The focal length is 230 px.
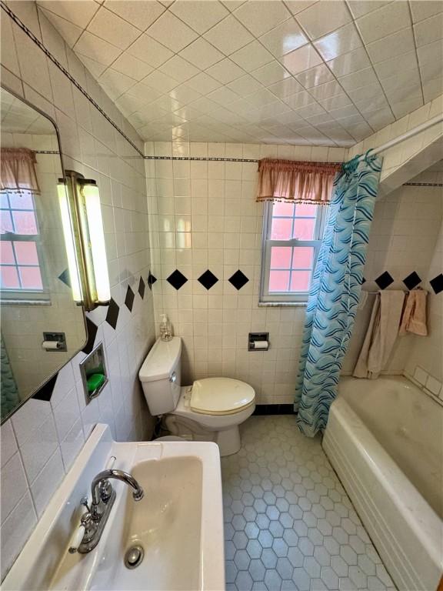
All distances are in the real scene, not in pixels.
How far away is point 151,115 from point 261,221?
2.97 feet

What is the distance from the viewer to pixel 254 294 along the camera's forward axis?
178 centimetres

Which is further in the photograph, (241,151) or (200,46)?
(241,151)

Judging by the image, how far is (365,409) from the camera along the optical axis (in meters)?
1.87

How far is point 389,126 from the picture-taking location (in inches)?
47.5

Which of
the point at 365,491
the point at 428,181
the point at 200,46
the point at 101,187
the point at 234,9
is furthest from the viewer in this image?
the point at 428,181

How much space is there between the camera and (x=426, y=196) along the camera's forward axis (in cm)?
165

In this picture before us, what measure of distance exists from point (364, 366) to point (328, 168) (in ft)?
5.20

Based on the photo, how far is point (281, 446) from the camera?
5.75 feet

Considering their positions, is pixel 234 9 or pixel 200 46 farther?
pixel 200 46

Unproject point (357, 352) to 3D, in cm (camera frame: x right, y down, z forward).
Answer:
(117, 49, 194)

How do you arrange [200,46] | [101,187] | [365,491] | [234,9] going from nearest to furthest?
[234,9]
[200,46]
[101,187]
[365,491]

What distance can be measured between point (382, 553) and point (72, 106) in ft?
7.76

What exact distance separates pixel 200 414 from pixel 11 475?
3.60 feet

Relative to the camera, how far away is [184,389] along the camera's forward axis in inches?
67.3

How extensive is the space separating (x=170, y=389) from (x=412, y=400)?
189 cm

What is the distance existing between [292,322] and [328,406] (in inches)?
26.3

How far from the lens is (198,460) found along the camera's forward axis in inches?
35.3

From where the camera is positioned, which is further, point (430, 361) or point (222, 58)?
point (430, 361)

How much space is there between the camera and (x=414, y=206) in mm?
1673

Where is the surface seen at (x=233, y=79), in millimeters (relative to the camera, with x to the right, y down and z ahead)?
(46, -825, 863)

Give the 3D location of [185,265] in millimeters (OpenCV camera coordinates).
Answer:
(-270, -224, 1703)

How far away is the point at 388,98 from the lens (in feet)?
3.18
